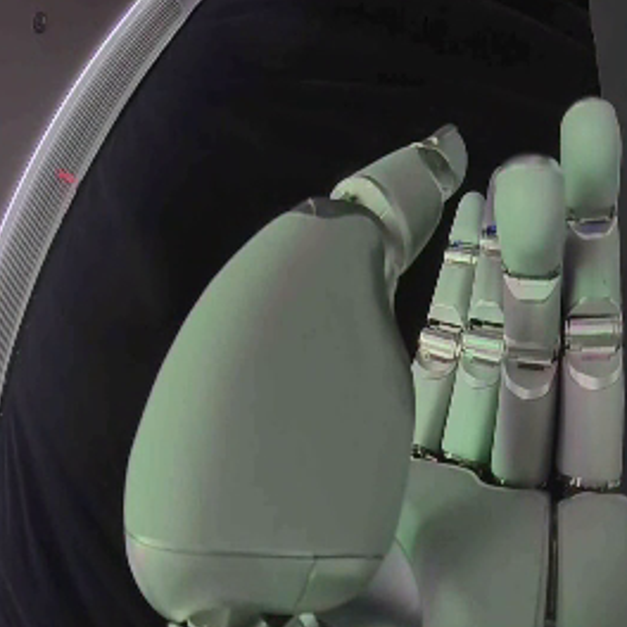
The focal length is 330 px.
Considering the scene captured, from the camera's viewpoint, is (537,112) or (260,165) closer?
(537,112)

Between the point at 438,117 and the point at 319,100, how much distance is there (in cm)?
33.0

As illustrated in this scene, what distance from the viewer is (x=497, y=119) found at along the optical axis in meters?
0.62

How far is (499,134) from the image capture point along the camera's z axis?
61.2cm

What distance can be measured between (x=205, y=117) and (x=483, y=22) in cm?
90.5

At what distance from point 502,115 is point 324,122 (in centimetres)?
45.8

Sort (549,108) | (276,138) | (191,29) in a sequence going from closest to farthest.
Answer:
(549,108)
(276,138)
(191,29)

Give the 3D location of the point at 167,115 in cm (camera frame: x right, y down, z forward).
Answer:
(-55.8, -55.6, 104.3)

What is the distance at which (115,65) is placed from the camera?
109.6 centimetres

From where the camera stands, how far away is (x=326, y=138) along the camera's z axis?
77.1 cm

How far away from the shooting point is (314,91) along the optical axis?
82.4 cm

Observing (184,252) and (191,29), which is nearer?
(184,252)

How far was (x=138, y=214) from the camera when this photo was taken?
37.72 inches

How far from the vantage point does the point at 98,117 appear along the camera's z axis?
43.56 inches

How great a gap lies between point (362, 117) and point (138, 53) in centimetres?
112.5

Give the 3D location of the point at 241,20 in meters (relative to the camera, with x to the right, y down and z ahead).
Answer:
(-0.329, -0.906, 1.058)

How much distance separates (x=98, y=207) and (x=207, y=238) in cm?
59.2

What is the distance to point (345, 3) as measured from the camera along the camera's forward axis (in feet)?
2.90

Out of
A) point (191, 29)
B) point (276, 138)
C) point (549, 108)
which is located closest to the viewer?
point (549, 108)

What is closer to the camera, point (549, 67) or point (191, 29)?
point (549, 67)

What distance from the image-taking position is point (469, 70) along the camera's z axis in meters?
0.67

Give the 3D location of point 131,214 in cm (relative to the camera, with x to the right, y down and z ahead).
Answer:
(-60.8, -24.0, 97.1)

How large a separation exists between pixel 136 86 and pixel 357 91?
3.454ft
